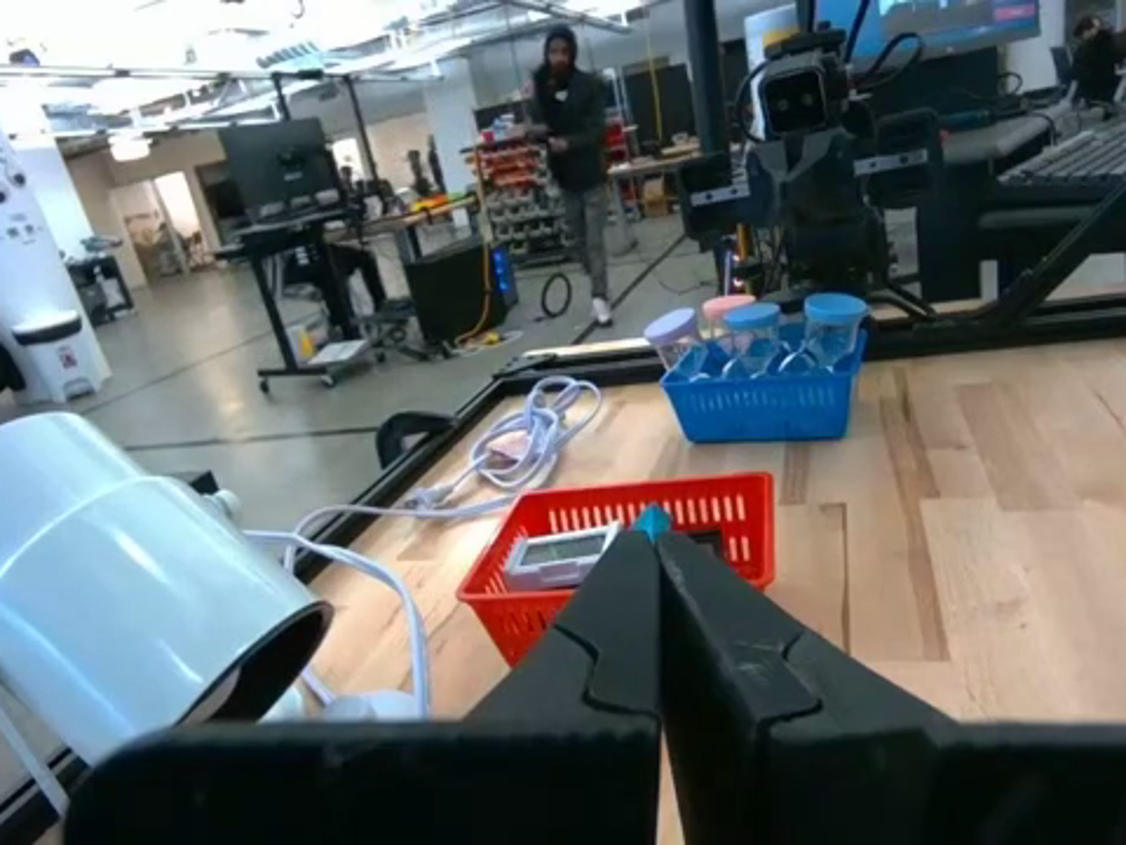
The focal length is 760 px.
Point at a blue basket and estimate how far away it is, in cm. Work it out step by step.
Position in the image: (779, 407)
Edge pixels: (683, 428), (855, 383)
Size in pixels = √((855 - 683)² + (428 - 383)²) = 178 px
Actual size ≈ 13.9 cm
Depth = focal length × actual size / size in pixels = 760 × 13.9 / 178 = 59.3 cm
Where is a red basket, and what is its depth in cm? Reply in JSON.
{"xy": [721, 503], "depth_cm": 43.3}
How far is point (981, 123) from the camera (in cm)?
117.0
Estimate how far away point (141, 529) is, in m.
0.31
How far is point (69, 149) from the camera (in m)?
4.91
